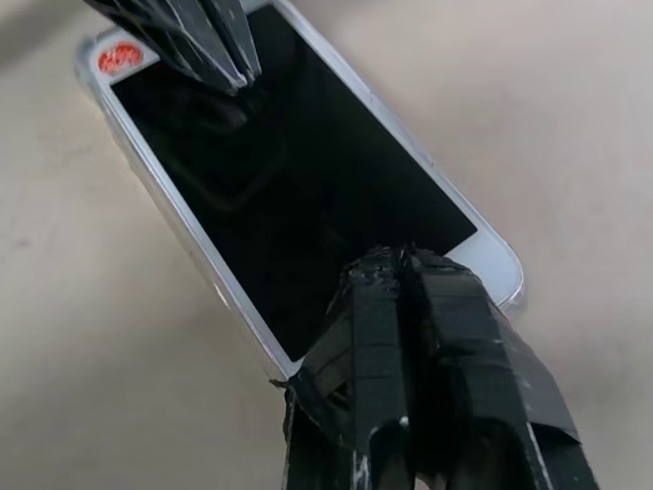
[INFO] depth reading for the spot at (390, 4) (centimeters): 14.1
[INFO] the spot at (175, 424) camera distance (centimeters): 10.6
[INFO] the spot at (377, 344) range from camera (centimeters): 6.3
